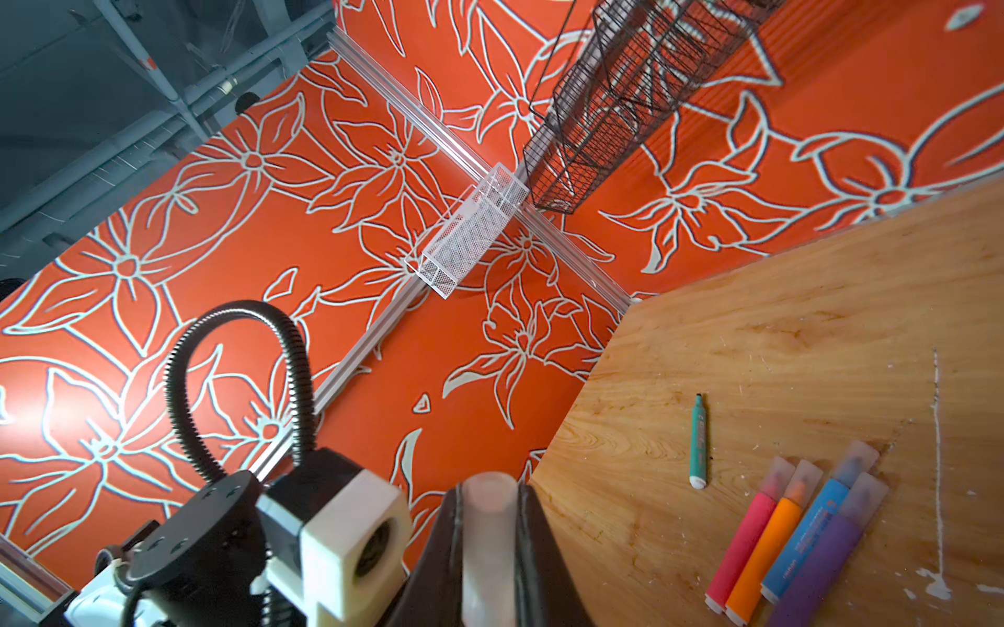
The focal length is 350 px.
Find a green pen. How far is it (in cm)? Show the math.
Location: (699, 442)
Edges: (698, 393), (698, 488)
Size in pixels = 488 - 393 = 95 px
Real size ~ 11.5 cm
Distance from the camera = focal length * real size / size in pixels = 350 * 11.5 / 95 = 42.4 cm
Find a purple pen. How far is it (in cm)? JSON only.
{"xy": [819, 560], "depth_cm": 24.9}
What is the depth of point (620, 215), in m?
0.71
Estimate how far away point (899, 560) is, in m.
0.23
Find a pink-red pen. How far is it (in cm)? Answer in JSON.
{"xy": [741, 542], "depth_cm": 29.8}
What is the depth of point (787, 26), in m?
0.37
